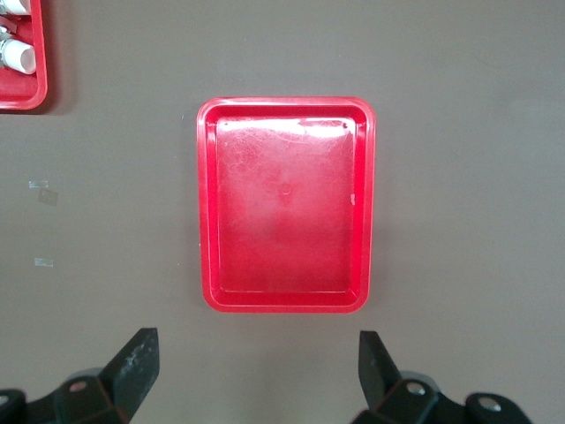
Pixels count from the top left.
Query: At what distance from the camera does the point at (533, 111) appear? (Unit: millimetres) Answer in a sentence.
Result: Seen from the camera, the point at (533, 111) lies at a depth of 524mm.
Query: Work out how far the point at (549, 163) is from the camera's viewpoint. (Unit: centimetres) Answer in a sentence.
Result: Seen from the camera, the point at (549, 163) lies at a depth of 53.5cm.
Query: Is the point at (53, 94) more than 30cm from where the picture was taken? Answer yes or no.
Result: yes
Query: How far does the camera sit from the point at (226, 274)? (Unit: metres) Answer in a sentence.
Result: The range from the camera to the point at (226, 274) is 0.568m.
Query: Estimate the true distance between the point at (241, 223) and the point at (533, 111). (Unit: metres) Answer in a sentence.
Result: The direct distance between the point at (241, 223) and the point at (533, 111) works out to 0.489m.
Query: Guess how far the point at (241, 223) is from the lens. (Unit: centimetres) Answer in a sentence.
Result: The depth of the point at (241, 223) is 55.6cm.
